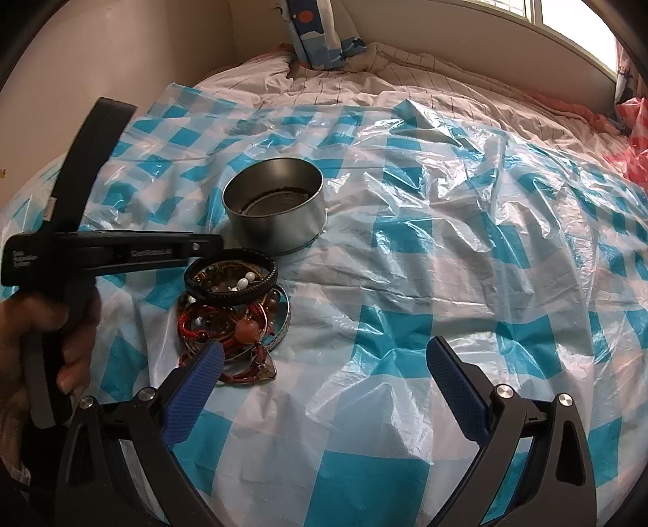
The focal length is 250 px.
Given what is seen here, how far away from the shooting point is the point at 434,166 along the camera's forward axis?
0.983ft

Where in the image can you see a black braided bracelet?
(233, 280)

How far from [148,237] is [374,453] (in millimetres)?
171

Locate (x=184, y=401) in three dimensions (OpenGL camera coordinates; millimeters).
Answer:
(-49, -45, -68)

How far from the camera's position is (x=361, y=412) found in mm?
126

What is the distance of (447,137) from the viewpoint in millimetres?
366

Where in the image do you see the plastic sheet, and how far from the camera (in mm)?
(446, 243), 207 mm

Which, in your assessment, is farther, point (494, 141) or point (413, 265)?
point (494, 141)

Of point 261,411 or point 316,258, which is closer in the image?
point 261,411

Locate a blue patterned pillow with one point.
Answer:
(324, 41)

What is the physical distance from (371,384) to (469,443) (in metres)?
0.073

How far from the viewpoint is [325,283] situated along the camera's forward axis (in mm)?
202

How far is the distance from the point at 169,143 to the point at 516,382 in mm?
623

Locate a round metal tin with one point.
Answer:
[276, 207]

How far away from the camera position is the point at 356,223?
241mm

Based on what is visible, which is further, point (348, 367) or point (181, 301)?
point (181, 301)

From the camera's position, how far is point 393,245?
215 millimetres

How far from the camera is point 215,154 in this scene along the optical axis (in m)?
0.386

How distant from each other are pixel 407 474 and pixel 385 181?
289mm

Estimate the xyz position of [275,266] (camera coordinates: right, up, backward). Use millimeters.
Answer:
(-39, 5, -193)

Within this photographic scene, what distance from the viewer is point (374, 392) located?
13.7 cm
